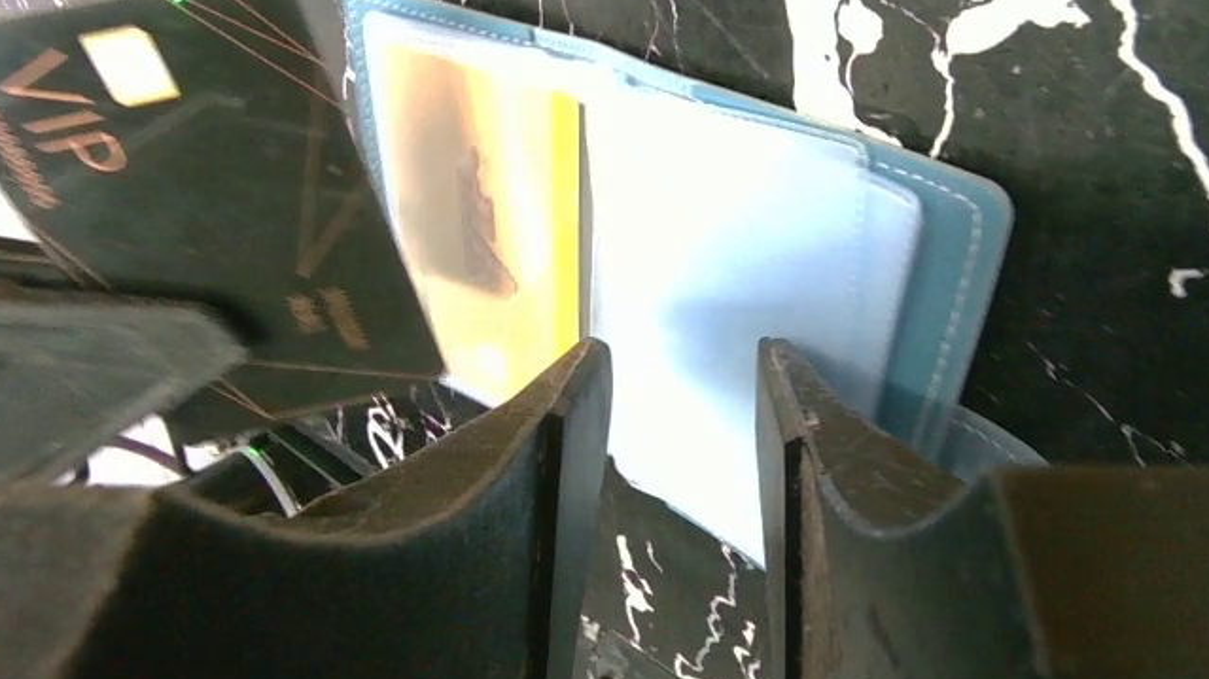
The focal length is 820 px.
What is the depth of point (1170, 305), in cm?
11.1
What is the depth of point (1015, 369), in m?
0.129
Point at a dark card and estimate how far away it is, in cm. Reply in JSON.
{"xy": [148, 114], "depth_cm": 13.0}
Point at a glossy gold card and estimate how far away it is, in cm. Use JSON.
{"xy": [475, 127], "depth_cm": 17.4}
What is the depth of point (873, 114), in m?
0.129
